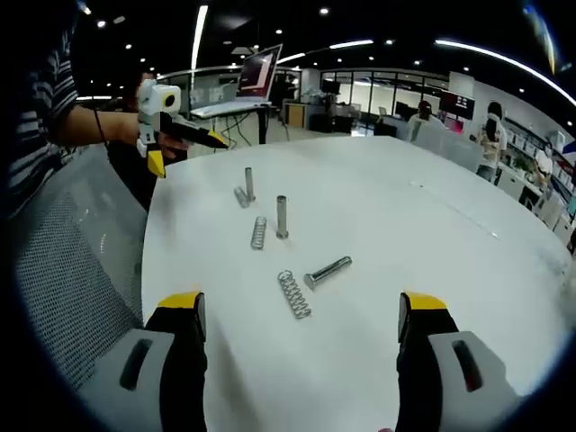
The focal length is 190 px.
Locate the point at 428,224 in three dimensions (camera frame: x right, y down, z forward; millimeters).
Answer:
(236, 17, 277)

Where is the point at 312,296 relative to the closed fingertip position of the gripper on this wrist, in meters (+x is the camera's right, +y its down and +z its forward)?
(0.014, 0.020, 0.052)

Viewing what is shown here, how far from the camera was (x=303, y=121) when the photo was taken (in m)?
4.237

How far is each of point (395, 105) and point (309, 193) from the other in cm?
527.0

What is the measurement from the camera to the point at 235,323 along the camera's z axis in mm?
149

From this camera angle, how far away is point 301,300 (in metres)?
0.173

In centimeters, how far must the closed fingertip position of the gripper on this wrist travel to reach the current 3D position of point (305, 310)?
4.8

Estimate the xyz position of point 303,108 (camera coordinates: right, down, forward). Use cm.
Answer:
(21.4, -254.7, 407.5)

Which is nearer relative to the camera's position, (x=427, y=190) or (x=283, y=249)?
(x=283, y=249)

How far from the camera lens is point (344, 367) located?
11.4 cm

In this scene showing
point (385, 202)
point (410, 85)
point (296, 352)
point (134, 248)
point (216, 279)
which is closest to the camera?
point (296, 352)

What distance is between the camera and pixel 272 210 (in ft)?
1.012

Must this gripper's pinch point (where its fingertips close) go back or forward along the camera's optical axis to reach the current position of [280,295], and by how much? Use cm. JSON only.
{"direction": "forward", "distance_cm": 5.3}

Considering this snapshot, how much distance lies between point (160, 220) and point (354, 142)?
765 mm

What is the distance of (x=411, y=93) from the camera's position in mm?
3531

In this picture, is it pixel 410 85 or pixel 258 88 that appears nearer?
pixel 258 88

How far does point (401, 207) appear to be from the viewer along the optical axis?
0.323 metres

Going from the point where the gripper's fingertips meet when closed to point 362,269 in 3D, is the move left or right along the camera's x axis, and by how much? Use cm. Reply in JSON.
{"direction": "right", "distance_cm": 7.4}

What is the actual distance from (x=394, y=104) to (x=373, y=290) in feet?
17.940

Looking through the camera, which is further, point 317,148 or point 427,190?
point 317,148

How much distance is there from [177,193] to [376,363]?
445mm

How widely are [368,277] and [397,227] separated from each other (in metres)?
0.121

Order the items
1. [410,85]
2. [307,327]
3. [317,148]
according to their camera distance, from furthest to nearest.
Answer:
[410,85] → [317,148] → [307,327]

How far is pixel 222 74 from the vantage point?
3.919 metres

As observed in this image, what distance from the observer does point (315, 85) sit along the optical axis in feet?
16.372

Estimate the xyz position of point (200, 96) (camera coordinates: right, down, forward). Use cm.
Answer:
(-254.1, -317.0, 395.1)

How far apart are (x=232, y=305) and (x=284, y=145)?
61.9 cm
